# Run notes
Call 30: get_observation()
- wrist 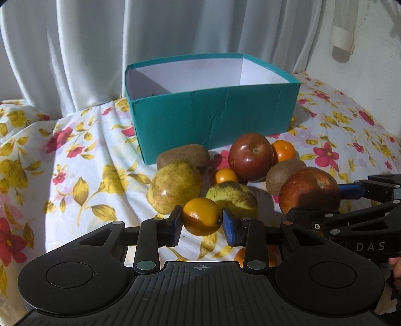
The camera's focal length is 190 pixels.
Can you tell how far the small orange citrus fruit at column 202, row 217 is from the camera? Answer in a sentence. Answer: The small orange citrus fruit at column 202, row 217 is at a depth of 5.0 inches.
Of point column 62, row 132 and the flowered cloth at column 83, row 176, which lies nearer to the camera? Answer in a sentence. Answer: Looking at point column 62, row 132 and the flowered cloth at column 83, row 176, the camera sits closer to the flowered cloth at column 83, row 176.
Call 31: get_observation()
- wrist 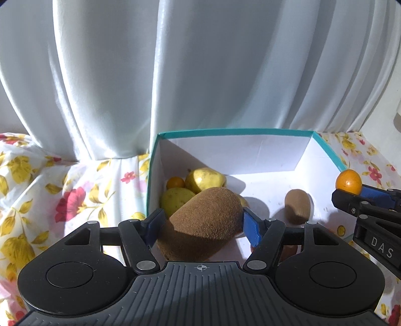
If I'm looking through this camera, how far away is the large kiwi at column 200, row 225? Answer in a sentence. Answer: The camera depth at the large kiwi at column 200, row 225 is 4.5 inches.
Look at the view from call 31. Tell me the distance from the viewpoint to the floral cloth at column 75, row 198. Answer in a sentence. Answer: In camera coordinates, the floral cloth at column 75, row 198 has a depth of 12.1 inches.
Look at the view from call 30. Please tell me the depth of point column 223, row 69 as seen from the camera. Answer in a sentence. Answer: The distance from the camera to point column 223, row 69 is 16.4 inches.
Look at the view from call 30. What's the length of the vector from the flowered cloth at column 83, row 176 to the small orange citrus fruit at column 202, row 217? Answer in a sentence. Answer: The distance from the flowered cloth at column 83, row 176 to the small orange citrus fruit at column 202, row 217 is 9.4 inches.
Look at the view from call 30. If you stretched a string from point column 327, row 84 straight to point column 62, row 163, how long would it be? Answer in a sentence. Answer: The distance separating point column 327, row 84 and point column 62, row 163 is roughly 35.5 inches.
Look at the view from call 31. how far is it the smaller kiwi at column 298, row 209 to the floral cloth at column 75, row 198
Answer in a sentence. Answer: A straight line from the smaller kiwi at column 298, row 209 to the floral cloth at column 75, row 198 would be 16.0 inches long.
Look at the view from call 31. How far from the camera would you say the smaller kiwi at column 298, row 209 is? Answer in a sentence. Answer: The depth of the smaller kiwi at column 298, row 209 is 10.6 inches.
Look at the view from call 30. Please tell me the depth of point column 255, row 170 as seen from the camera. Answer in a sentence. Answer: From where the picture was taken, point column 255, row 170 is about 9.4 inches away.
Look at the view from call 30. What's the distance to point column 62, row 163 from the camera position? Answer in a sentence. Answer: The camera's distance to point column 62, row 163 comes out to 11.2 inches.
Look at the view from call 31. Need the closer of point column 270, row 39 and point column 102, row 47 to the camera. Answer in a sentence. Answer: Between point column 270, row 39 and point column 102, row 47, the one that comes first in depth is point column 102, row 47.
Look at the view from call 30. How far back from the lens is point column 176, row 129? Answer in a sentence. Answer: In camera coordinates, point column 176, row 129 has a depth of 9.9 inches.
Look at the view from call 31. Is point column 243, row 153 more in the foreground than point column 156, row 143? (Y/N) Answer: N
